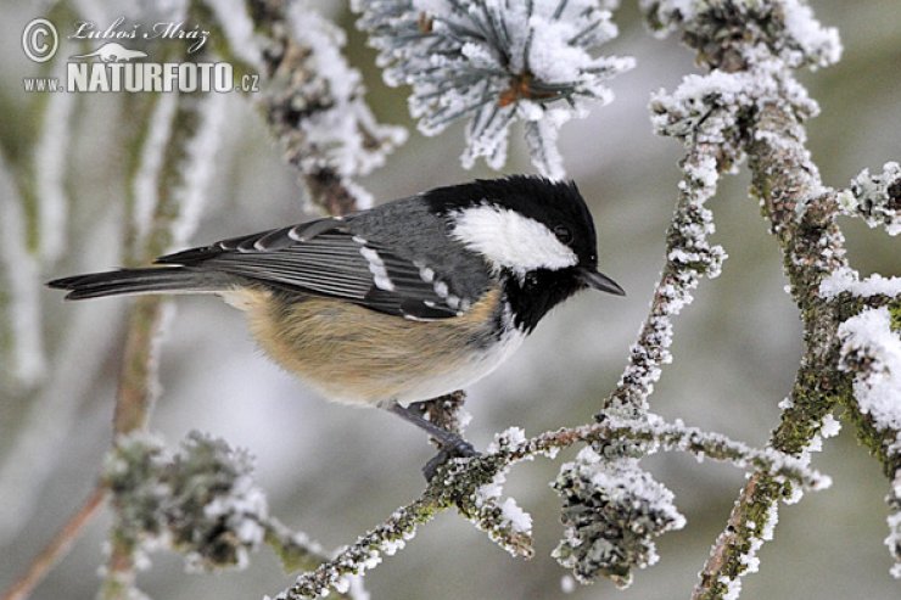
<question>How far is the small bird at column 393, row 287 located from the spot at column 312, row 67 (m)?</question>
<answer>My estimate is 0.045 m.</answer>
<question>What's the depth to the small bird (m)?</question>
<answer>I'd estimate 0.264 m.</answer>
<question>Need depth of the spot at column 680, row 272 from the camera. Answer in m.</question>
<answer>Maybe 0.194 m.</answer>
